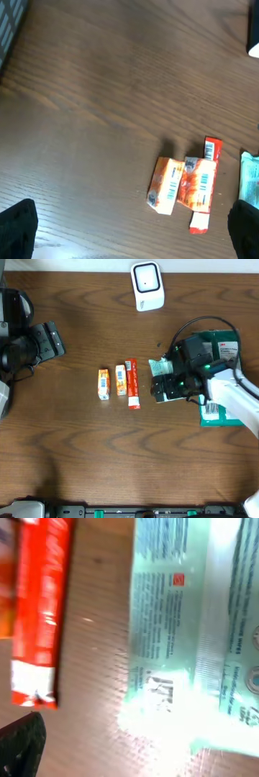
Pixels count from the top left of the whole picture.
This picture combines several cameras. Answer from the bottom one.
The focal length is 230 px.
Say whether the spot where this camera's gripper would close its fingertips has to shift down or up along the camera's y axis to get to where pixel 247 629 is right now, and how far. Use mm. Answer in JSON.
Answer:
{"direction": "up", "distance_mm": 42}

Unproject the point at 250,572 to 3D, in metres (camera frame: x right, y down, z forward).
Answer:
(0.050, -0.031, 0.090)

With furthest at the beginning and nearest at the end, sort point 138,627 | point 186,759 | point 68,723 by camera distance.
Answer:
point 68,723, point 186,759, point 138,627

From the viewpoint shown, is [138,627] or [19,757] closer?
[19,757]

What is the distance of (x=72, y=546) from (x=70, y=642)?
58 millimetres

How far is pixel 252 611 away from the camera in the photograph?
0.300ft

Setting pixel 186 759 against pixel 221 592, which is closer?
pixel 221 592

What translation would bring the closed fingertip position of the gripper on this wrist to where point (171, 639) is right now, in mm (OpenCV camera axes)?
(8, -38, 13)

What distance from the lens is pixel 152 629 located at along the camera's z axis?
11.1cm

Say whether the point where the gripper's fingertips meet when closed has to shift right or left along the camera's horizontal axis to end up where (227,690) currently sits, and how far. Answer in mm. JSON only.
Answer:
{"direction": "right", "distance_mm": 32}

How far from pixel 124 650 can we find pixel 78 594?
0.045 m

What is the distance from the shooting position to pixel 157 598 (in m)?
0.107

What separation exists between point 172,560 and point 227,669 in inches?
2.12

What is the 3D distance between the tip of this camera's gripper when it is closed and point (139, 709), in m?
0.030

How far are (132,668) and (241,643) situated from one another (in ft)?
0.177

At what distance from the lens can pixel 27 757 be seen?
9.0cm

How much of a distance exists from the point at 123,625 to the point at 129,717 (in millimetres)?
52

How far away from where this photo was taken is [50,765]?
0.591 feet

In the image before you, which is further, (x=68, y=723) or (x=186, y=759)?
(x=68, y=723)

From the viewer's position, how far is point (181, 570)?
0.327ft

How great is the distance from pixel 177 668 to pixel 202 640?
0.018 metres

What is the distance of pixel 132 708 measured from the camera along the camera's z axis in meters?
0.126

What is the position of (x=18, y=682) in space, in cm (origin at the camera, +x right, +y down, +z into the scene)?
(-7.3, 2.3, 16.5)

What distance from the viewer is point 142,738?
0.146 m

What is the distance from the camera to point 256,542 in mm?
87

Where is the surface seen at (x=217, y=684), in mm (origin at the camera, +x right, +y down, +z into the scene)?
(40, 17, 102)

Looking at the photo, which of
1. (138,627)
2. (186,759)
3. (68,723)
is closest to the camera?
(138,627)
